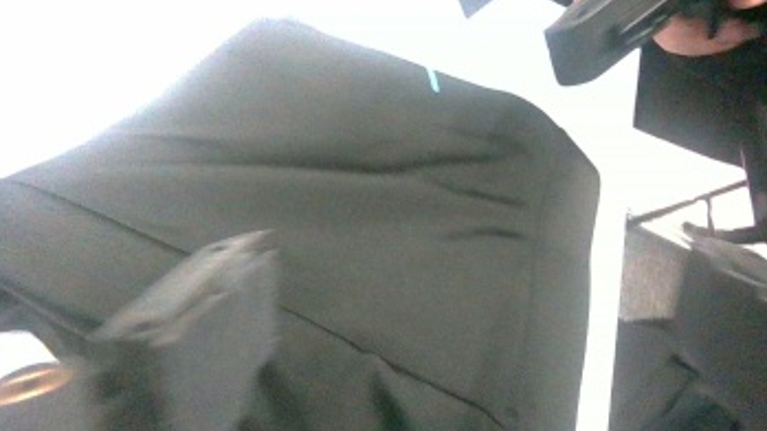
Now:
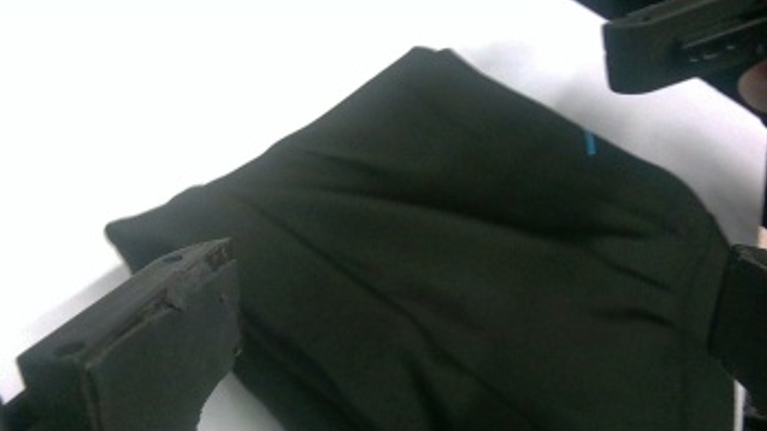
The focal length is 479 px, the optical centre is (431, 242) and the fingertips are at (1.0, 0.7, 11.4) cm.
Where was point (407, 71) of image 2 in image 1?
[245, 41]
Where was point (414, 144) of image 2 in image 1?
[251, 110]
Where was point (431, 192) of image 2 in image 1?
[263, 151]
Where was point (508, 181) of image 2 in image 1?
[351, 129]
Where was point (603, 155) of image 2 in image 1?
[448, 89]
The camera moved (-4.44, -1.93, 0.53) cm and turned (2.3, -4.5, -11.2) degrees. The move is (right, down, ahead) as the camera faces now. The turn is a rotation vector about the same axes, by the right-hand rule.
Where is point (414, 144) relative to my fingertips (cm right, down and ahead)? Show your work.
Same point in image 1: (251, 110)
Lens distortion: small
With the camera's turn undone = (251, 110) rotated by (-2.3, 4.5, 11.2) degrees = (320, 106)
Disparity in x = 320 - 414 = -94 px
Pixels from centre = 320 - 431 = -111 px
Depth = (focal length × move right - pixels from centre × move ahead) / disparity = (479 × (-4.44) - (-111) × 0.53) / (-94) = (-2126.76 - (-58.83)) / (-94) = -2067.93 / (-94) = 22.0 cm
Right of the camera = (x - centre x) × depth / focal length = (414 - 431) × 22.0 / 479 = -0.8 cm
Down from the camera = (y - centre y) × depth / focal length = (144 - 242) × 22.0 / 479 = -4.5 cm
From the fingertips = (right, down, depth) - fingertips = (-0.8, -4.5, 22.0) - (1.0, 0.7, 11.4) = (-1.8, -5.2, 10.6) cm
Between the fingers? no
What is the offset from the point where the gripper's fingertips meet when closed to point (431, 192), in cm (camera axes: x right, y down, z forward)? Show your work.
Same point in image 1: (263, 151)
Lens distortion: small
With the camera's turn undone = (263, 151) rotated by (-2.3, 4.5, 11.2) degrees = (323, 146)
Disparity in x = 323 - 431 = -108 px
Pixels from centre = 323 - 431 = -108 px
Depth = (focal length × move right - pixels from centre × move ahead) / disparity = (479 × (-4.44) - (-108) × 0.53) / (-108) = (-2126.76 - (-57.24)) / (-108) = -2069.52 / (-108) = 19.2 cm
Right of the camera = (x - centre x) × depth / focal length = (431 - 431) × 19.2 / 479 = 0.0 cm
Down from the camera = (y - centre y) × depth / focal length = (192 - 242) × 19.2 / 479 = -2.0 cm
From the fingertips = (right, down, depth) - fingertips = (0.0, -2.0, 19.2) - (1.0, 0.7, 11.4) = (-1.0, -2.7, 7.8) cm
Between the fingers? no
